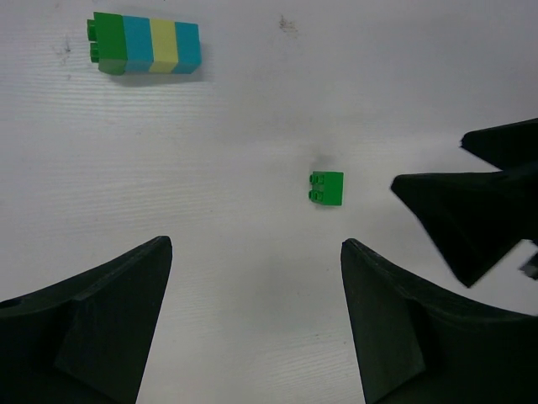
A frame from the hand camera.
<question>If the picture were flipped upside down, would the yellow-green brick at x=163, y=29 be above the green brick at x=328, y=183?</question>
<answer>no</answer>
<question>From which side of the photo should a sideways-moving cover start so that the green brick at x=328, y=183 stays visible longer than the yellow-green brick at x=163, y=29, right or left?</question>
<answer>left</answer>
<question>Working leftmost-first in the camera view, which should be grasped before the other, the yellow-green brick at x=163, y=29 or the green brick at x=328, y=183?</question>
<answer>the yellow-green brick</answer>
